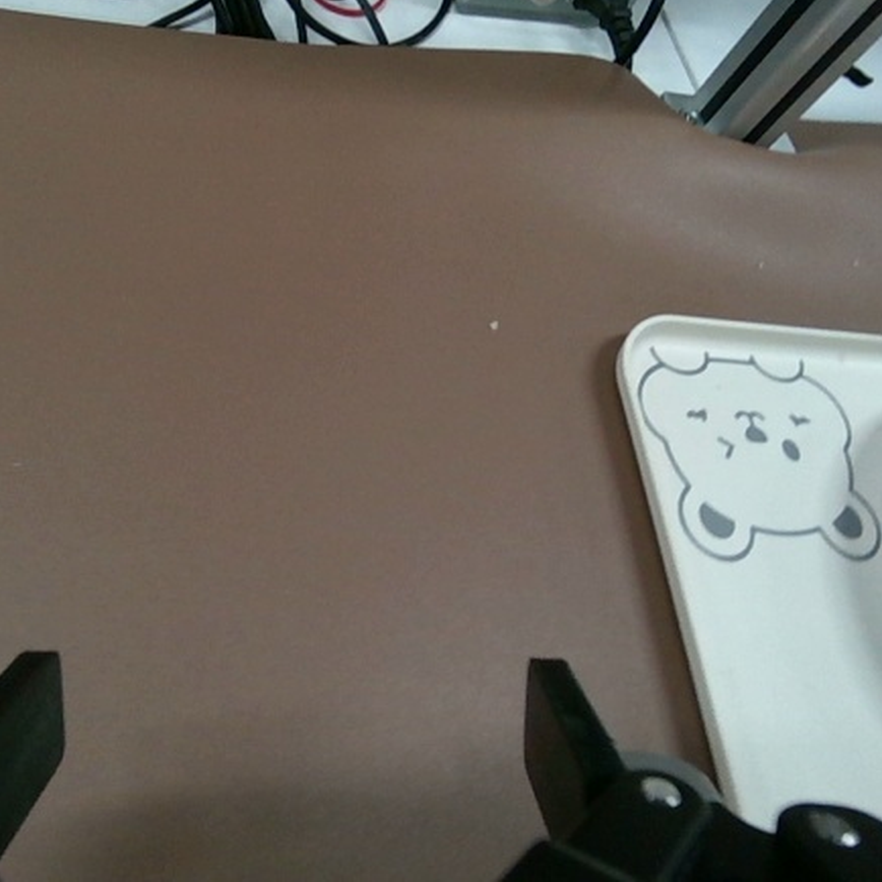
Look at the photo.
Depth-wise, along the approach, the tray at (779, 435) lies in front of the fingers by 0.201 metres.
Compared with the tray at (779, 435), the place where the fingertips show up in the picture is lower.
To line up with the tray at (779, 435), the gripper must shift right.
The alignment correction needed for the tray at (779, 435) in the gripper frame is 0.210 metres right and 0.030 metres up.
